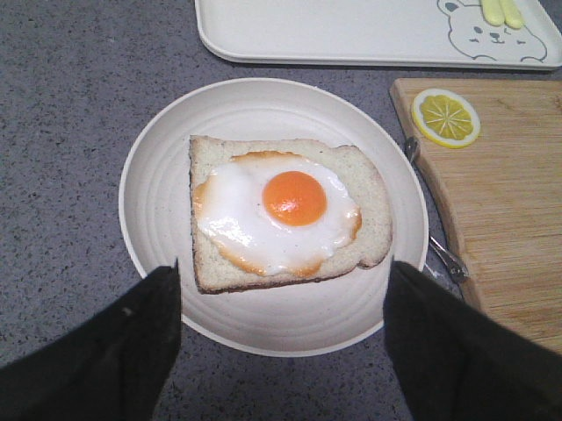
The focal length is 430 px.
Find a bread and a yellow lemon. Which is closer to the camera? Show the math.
Bread: at (217, 275), depth ≈ 25.2 cm
Yellow lemon: at (443, 116), depth ≈ 35.5 cm
Comparison: 25.2 < 35.5
Answer: bread
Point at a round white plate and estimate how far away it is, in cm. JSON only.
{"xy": [309, 319], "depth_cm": 26.0}
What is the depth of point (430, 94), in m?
0.365
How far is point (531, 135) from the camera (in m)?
0.370
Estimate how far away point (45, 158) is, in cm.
28.8
